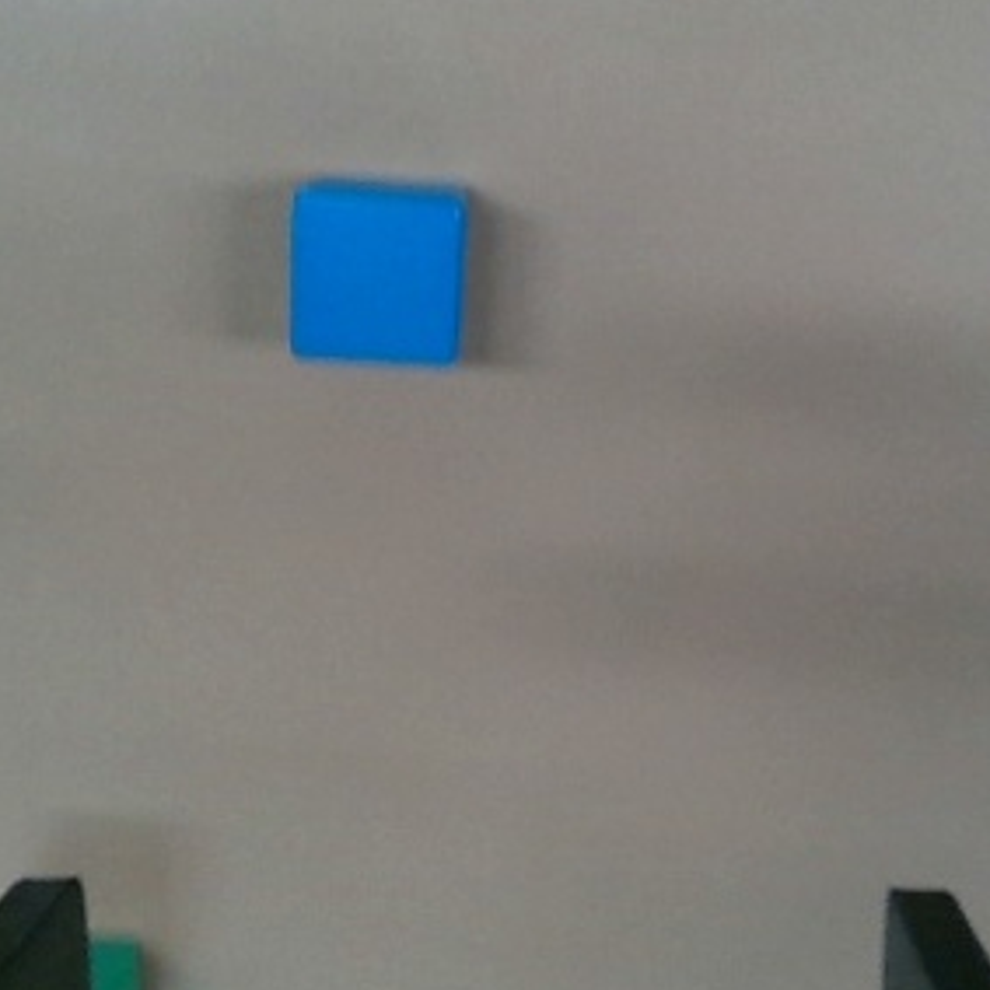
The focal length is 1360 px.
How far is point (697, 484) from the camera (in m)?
0.470
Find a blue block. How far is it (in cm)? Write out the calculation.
Location: (376, 246)
Opposite edges: (372, 363), (381, 185)
Apparent size = sqrt((381 - 372)**2 + (363 - 185)**2) = 178 px
True size ~ 5.2 cm
Depth = focal length * true size / apparent size = 1360 * 5.2 / 178 = 39.7 cm
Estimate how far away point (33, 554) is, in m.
0.463
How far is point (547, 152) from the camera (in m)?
0.436
